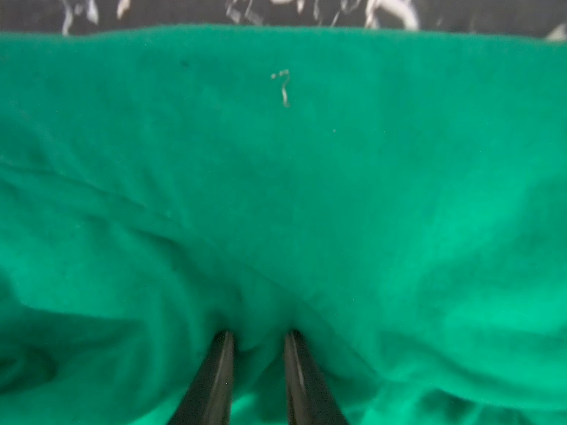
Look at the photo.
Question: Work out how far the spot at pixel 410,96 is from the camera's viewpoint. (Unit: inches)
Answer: Roughly 3.5 in from the viewpoint.

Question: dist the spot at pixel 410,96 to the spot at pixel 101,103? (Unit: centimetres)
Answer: The distance is about 11.0 cm.

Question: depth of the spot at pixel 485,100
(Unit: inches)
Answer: Estimated at 3.5 in.

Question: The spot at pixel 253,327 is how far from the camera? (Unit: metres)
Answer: 0.095 m from the camera.

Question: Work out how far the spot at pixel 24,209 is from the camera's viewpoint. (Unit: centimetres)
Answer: Somewhere near 8.2 cm.

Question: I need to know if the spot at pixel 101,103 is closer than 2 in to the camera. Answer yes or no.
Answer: No.

